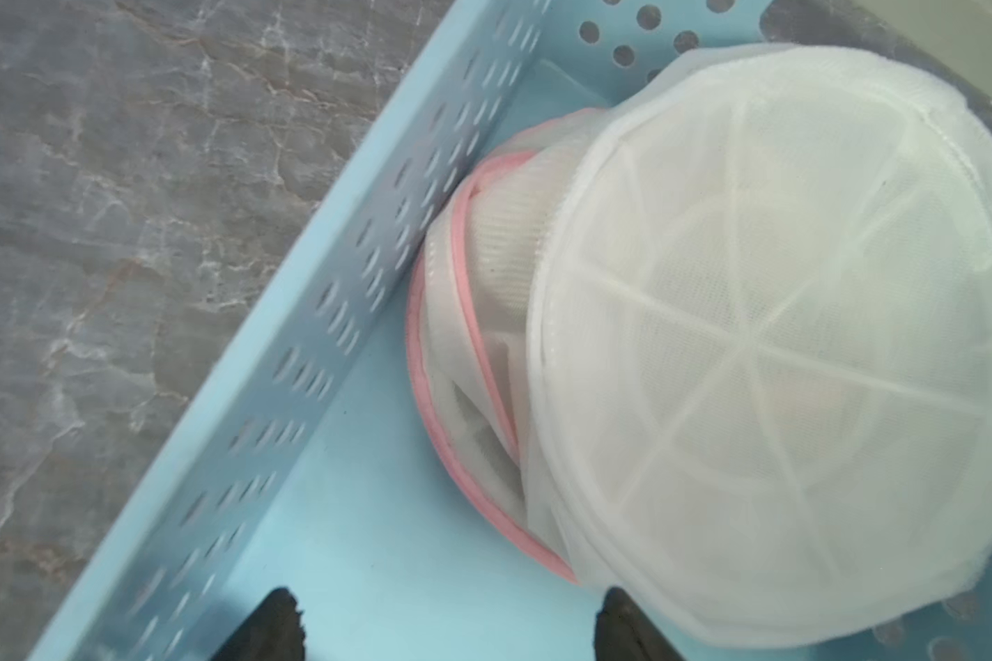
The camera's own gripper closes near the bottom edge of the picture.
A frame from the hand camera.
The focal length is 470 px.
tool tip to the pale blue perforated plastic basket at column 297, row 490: 2.9 in
